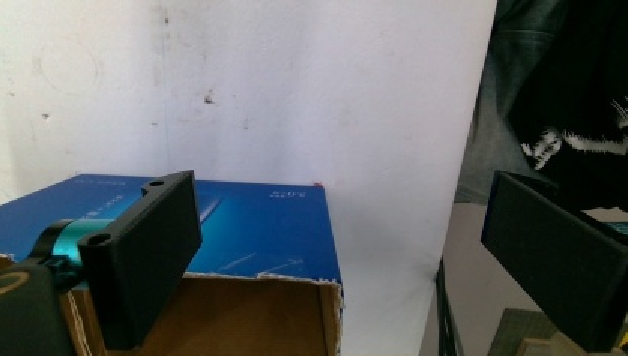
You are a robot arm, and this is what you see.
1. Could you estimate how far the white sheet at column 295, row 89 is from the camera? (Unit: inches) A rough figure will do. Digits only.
12
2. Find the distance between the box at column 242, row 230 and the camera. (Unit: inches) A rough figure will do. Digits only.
9
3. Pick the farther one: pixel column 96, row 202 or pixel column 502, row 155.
pixel column 502, row 155
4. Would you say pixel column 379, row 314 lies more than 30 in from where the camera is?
no
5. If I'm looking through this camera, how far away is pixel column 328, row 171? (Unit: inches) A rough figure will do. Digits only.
13
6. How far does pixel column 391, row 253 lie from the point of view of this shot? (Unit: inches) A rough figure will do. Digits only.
15
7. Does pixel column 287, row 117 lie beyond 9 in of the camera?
yes
